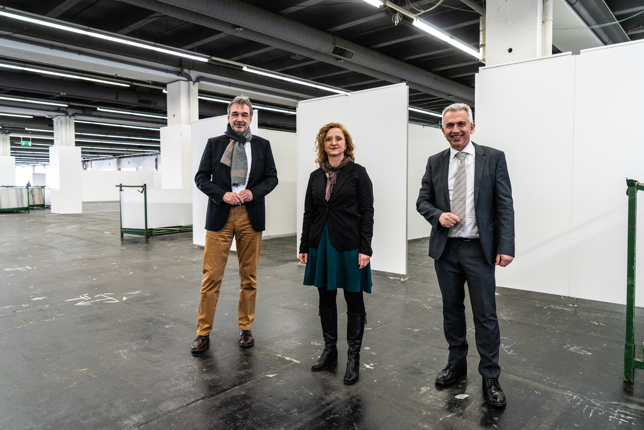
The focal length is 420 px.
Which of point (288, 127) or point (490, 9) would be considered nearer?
point (490, 9)

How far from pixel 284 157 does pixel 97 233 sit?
4.89m

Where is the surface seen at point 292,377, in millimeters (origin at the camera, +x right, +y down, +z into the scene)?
(-171, 958, 2484)

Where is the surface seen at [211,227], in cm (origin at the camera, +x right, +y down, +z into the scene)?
(-75, 8, 284)

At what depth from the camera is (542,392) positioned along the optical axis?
228 centimetres

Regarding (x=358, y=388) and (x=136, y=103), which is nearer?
(x=358, y=388)

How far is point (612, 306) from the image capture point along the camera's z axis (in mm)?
3967

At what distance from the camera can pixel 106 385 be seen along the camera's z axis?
2.39 m

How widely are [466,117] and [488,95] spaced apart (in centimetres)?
216

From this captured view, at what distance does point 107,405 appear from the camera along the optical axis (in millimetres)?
2172

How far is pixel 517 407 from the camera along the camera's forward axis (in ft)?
7.00

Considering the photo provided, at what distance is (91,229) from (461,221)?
10.7m

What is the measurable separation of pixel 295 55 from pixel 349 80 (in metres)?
2.42

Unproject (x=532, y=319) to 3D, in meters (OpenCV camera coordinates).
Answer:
(1.79, 0.89, 3.57)

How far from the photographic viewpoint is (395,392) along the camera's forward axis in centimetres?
230

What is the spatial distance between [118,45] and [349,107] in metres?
6.12

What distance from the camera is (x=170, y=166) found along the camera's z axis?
10.9 m

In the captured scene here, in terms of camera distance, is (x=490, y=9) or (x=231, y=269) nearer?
(x=490, y=9)

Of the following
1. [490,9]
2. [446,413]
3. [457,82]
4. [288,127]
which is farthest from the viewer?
[288,127]

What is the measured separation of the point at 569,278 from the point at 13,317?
491cm

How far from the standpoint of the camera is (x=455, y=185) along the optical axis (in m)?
2.27

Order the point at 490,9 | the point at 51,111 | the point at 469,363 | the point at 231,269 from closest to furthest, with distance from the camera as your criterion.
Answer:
the point at 469,363
the point at 490,9
the point at 231,269
the point at 51,111

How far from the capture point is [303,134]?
583 centimetres
